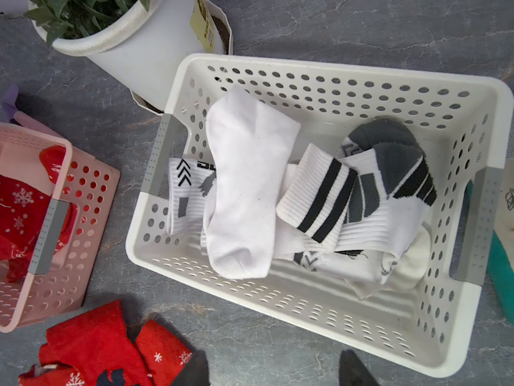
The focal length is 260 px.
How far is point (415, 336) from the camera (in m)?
0.226
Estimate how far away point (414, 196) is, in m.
0.213
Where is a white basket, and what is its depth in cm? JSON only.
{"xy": [455, 109], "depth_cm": 22.2}
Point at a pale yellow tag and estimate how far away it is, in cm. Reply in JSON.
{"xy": [202, 22], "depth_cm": 28.2}
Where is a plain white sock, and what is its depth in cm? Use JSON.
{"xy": [250, 132], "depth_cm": 24.6}
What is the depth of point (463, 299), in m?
0.174
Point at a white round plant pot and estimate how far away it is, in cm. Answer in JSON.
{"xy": [139, 49], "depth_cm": 24.1}
